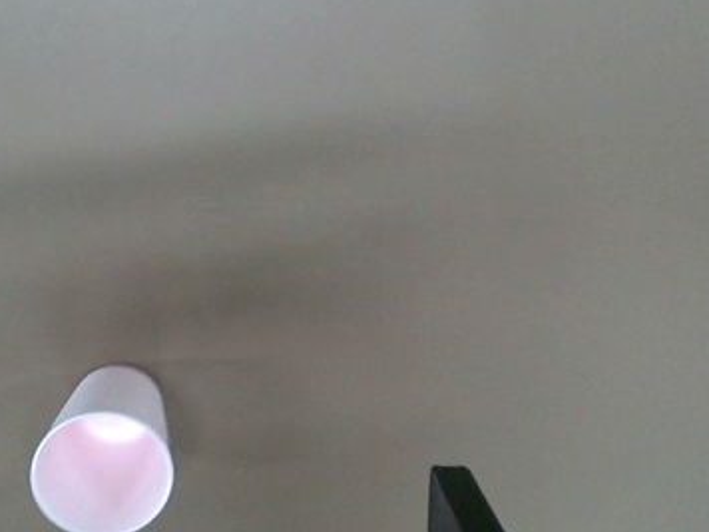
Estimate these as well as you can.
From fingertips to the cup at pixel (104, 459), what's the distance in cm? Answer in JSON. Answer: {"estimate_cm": 33.8}
